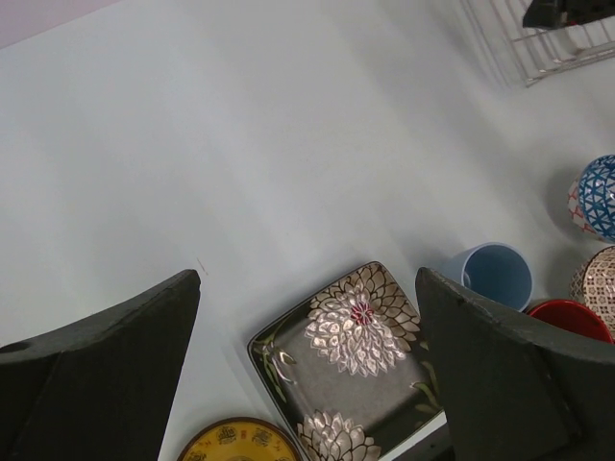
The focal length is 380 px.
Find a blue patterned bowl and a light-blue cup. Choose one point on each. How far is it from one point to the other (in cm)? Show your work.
Blue patterned bowl: at (597, 181), depth ~ 45.9 cm
Light-blue cup: at (492, 269), depth ~ 42.2 cm
Difference across the image ~ 18.1 cm
Depth difference = 45.9 - 42.2 = 3.7 cm
Distance = sqrt(difference across the image**2 + depth difference**2) = sqrt(18.1**2 + 3.7**2) = 18.5 cm
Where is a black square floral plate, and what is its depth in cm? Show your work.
Pixel: (344, 369)
Opposite edges: (307, 299), (399, 442)
Size in pixels = sqrt((399 - 307)**2 + (442 - 299)**2) = 170 px
True size ~ 19.2 cm
Distance from the camera = focal length * true size / size in pixels = 380 * 19.2 / 170 = 42.9 cm
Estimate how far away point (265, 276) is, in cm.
46.5
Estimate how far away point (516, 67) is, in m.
0.54
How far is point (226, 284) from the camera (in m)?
0.46
